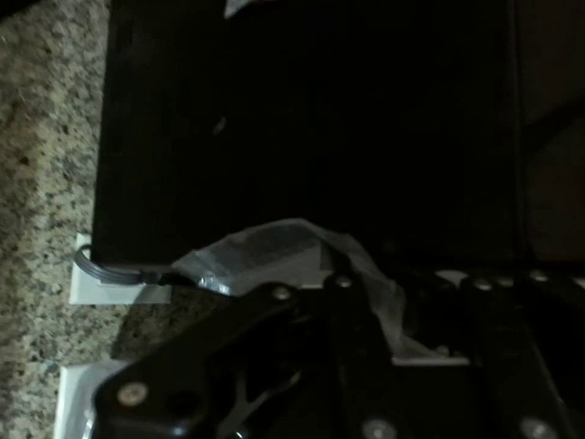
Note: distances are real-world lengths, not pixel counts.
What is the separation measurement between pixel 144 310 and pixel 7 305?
0.13 m

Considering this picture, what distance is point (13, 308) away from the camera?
0.42m

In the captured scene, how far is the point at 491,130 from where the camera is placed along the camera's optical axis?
16.0cm

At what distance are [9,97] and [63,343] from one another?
0.836ft

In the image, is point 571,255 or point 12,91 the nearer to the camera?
point 571,255

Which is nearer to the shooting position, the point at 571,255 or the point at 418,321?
the point at 418,321

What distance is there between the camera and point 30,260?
43.1 cm

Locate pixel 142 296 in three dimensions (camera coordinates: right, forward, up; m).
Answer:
(-0.161, 0.472, -0.083)

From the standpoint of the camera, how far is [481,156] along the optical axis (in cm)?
16.1

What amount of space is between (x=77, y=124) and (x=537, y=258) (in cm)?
45.9

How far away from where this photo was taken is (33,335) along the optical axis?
427 millimetres

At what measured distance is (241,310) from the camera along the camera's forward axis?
11.1cm

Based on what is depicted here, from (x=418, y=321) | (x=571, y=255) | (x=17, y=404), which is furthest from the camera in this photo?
(x=17, y=404)

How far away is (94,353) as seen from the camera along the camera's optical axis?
1.484 ft

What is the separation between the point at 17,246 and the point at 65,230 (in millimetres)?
46

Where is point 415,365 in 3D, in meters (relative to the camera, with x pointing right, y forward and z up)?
(0.026, 0.098, -0.032)

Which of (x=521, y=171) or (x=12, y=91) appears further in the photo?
(x=12, y=91)

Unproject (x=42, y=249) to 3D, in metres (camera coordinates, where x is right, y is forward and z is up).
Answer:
(-0.251, 0.438, -0.030)

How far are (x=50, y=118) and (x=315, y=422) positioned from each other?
1.558 ft

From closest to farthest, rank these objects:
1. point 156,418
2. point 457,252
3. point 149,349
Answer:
point 156,418 → point 457,252 → point 149,349

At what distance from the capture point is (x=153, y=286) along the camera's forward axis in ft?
1.57

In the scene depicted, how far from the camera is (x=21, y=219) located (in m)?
0.43

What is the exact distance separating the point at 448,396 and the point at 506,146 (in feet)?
0.33
